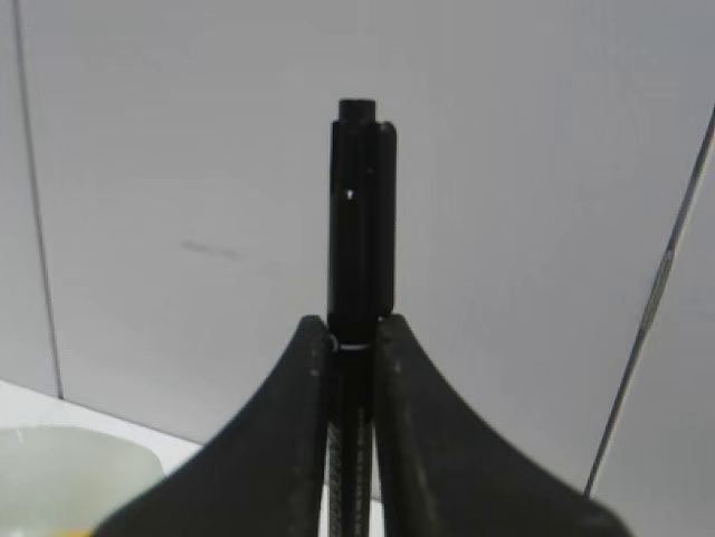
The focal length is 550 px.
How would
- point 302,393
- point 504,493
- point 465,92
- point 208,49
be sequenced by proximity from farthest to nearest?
point 208,49 > point 465,92 > point 302,393 > point 504,493

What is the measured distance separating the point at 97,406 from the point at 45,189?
0.657 feet

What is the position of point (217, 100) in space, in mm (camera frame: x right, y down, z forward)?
(-99, -103, 382)

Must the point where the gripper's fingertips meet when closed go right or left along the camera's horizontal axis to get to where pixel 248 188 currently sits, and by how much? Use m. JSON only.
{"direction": "left", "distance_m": 0.079}

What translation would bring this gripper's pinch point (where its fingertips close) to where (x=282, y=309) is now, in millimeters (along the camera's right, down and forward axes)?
(-59, 22, 300)

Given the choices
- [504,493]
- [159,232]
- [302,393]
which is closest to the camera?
[504,493]

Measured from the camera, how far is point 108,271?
45.6 centimetres

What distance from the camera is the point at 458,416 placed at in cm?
8.1

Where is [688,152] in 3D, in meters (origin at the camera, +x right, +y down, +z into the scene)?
(0.184, -0.053, 0.310)

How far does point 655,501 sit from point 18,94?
0.547 meters

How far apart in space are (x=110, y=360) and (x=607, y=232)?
41.4 centimetres

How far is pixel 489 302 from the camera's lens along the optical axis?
376 millimetres

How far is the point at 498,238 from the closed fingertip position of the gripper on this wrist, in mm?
257

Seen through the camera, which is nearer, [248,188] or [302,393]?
[302,393]

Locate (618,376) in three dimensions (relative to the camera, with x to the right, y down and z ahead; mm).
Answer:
(170, 85, 365)

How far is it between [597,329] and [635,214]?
3.13 inches

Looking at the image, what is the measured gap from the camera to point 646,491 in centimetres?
38.3

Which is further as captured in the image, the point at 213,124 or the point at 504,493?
the point at 213,124

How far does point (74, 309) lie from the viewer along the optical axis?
18.89 inches

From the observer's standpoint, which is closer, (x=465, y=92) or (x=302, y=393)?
(x=302, y=393)

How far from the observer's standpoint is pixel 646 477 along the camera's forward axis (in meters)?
0.380

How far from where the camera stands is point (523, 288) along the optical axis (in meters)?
0.365

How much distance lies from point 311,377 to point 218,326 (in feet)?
1.214

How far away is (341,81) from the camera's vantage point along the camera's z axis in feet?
1.163

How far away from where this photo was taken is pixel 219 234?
1.360 feet

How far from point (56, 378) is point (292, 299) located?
0.243 metres

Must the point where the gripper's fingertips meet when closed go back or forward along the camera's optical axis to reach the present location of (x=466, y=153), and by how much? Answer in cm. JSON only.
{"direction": "forward", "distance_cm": 22.6}
